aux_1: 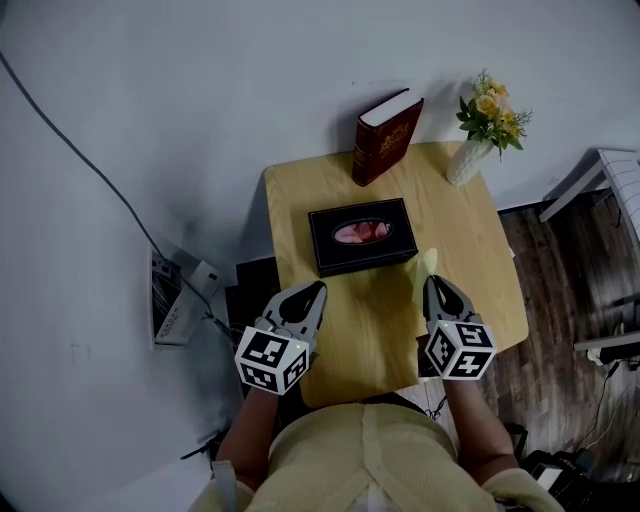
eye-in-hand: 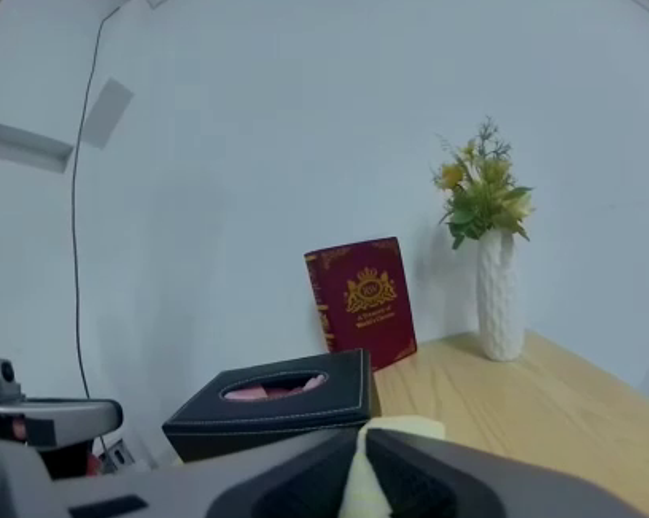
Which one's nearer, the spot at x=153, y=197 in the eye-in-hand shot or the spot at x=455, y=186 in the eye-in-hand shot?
The spot at x=455, y=186 in the eye-in-hand shot
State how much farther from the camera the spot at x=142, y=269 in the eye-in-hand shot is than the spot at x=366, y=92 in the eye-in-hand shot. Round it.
3 in
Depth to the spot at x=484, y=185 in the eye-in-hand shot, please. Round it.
11 in
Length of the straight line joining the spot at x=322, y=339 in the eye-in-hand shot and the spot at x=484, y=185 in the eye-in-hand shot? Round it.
16 in
